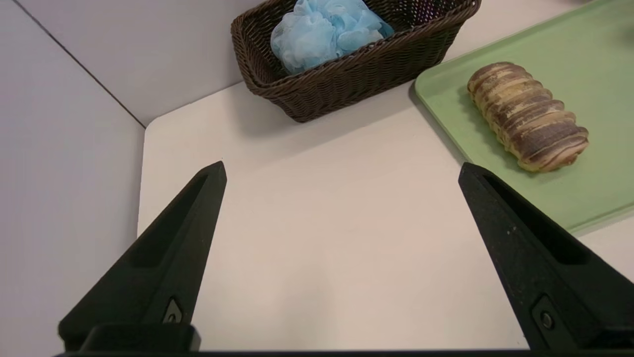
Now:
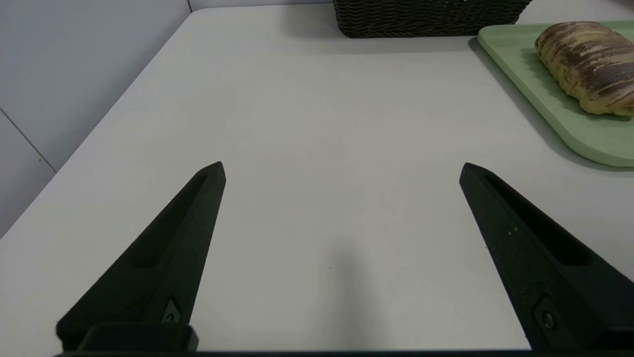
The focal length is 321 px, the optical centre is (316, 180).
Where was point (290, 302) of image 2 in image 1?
out of view
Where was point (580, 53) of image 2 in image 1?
[507, 114]
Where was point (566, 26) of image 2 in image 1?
[489, 76]
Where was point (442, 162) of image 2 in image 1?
[420, 273]
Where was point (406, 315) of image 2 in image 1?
out of view
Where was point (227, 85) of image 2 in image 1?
[215, 228]
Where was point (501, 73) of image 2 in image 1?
[445, 132]
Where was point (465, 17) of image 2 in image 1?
[398, 72]
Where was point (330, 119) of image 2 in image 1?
[316, 247]
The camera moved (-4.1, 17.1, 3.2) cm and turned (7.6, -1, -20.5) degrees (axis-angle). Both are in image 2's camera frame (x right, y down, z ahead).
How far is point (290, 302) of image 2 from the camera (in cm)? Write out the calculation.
In image 1: out of view, so can't triangulate
Depth by eye ≈ 17.9 cm
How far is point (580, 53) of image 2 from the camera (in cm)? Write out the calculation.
In image 1: (507, 114)
Lens distortion: small
With the camera's turn undone = (507, 114) rotated by (-7.6, 1, 20.5) degrees = (517, 228)
Disparity in y = 228 - 53 = 175 px
Pixels from centre = 228 - 180 = 48 px
Depth = (focal length * move down - pixels from centre * move ahead) / disparity = (321 * 17.1 - 48 * 3.2) / 175 = (5489.1 - 153.6) / 175 = 5335.5 / 175 = 30.5 cm
